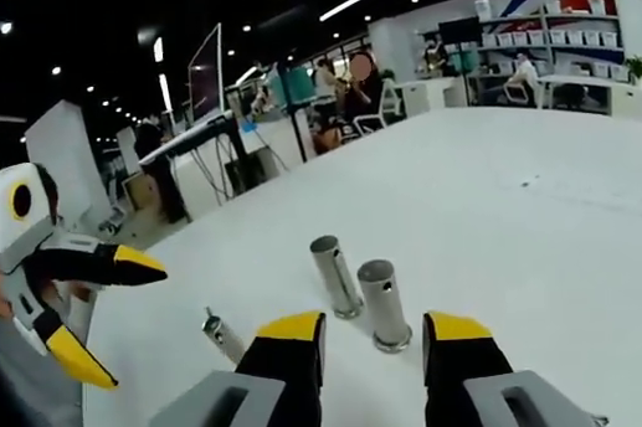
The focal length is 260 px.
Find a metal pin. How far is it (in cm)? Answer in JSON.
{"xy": [375, 273], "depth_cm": 12.9}
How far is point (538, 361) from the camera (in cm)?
10.5
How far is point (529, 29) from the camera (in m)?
3.346
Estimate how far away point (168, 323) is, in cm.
19.5
